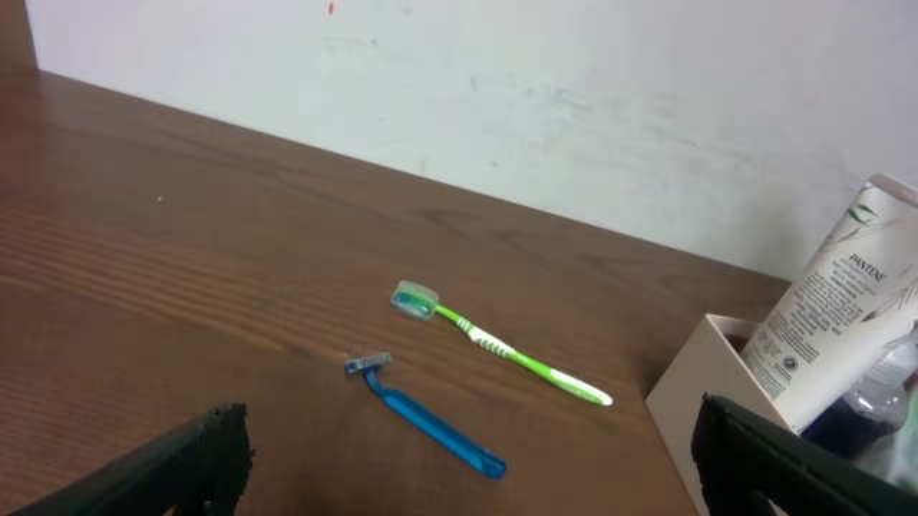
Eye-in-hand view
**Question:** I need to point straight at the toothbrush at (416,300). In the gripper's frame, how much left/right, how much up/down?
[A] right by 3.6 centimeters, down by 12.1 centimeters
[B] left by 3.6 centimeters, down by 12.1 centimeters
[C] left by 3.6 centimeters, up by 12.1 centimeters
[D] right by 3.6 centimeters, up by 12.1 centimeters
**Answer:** [B] left by 3.6 centimeters, down by 12.1 centimeters

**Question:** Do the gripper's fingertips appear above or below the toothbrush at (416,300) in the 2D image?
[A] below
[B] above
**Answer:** [A] below

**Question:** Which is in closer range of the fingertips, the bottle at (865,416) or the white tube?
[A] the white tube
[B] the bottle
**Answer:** [A] the white tube

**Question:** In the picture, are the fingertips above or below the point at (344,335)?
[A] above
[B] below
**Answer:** [B] below

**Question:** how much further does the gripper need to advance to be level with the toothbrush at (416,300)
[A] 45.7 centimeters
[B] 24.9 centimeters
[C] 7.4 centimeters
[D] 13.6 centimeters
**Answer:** [B] 24.9 centimeters

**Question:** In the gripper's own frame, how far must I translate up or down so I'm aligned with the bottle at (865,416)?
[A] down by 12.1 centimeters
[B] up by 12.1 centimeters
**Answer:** [A] down by 12.1 centimeters

